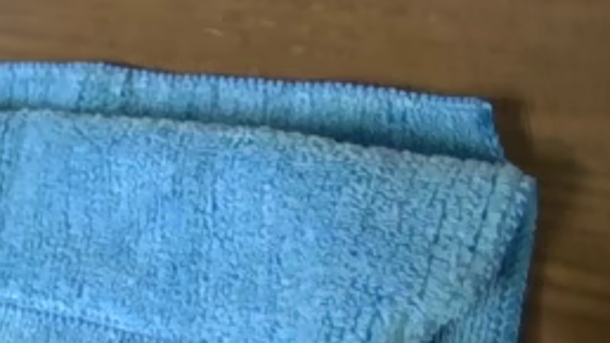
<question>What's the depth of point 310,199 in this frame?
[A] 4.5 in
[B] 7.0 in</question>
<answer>B</answer>
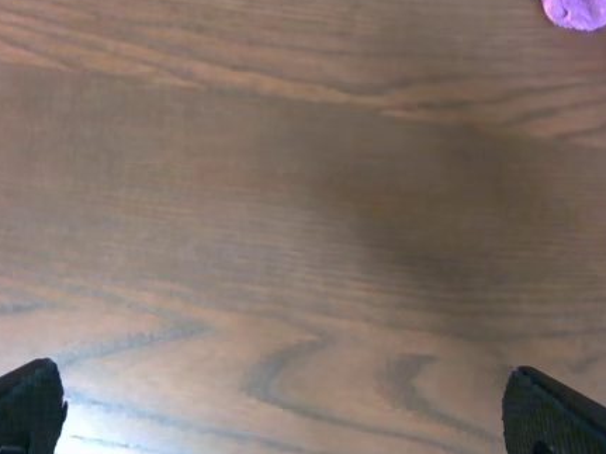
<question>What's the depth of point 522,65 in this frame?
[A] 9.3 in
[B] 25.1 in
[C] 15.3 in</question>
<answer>C</answer>
